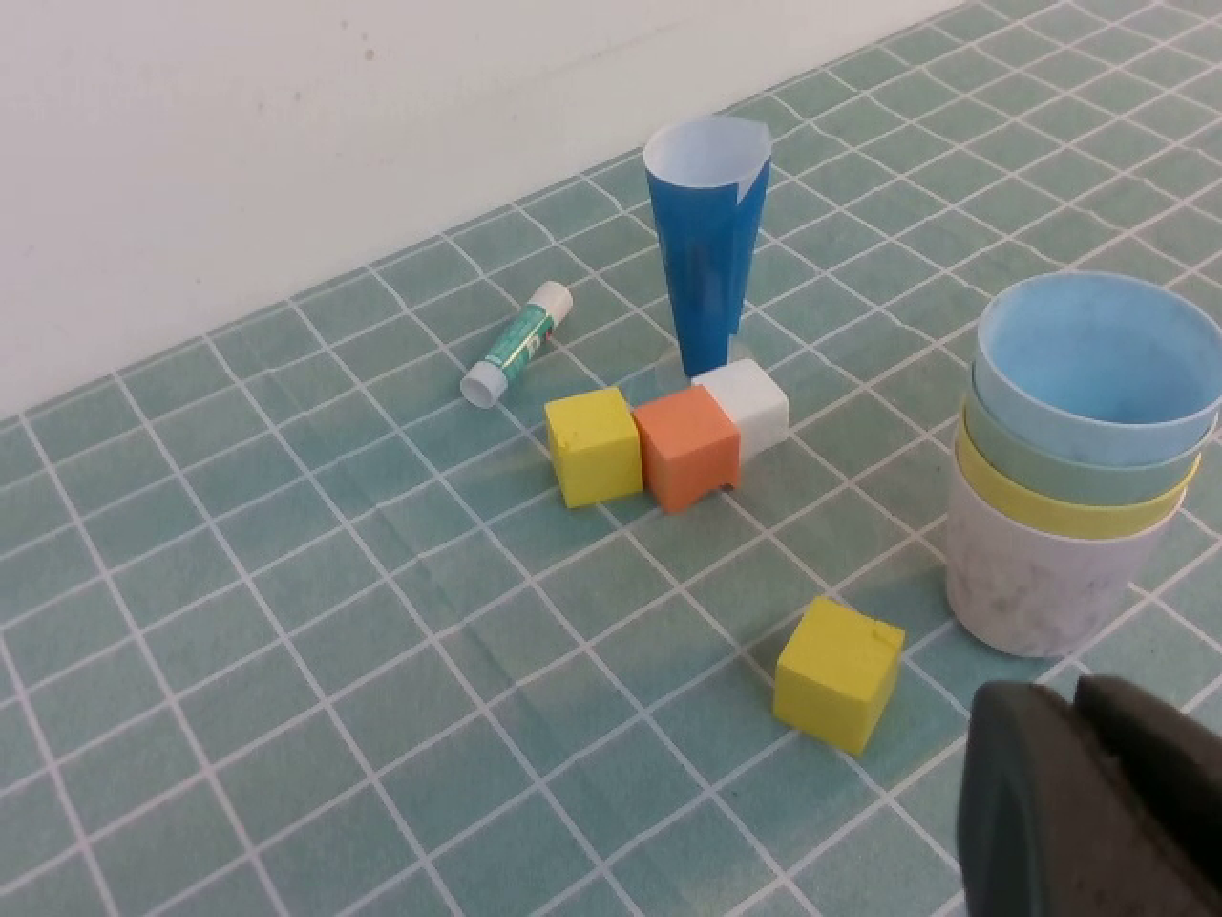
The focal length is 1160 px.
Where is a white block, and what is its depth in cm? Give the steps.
Location: (739, 386)
Opposite edges: (725, 367), (773, 443)
Size in pixels = sqrt((773 - 725)^2 + (443 - 367)^2) = 90 px
True size: about 4.1 cm
Distance from the camera = focal length * true size / size in pixels = 1160 * 4.1 / 90 = 52.8 cm
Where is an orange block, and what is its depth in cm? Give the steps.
Location: (690, 438)
Opposite edges: (667, 396), (706, 493)
Size in pixels = sqrt((706 - 667)^2 + (493 - 396)^2) = 105 px
True size: about 4.6 cm
Distance from the camera = focal length * true size / size in pixels = 1160 * 4.6 / 105 = 50.8 cm
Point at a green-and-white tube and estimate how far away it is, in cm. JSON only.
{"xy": [545, 310], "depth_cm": 58.6}
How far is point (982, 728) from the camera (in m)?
0.110
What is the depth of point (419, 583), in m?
0.487
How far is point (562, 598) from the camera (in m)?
0.477
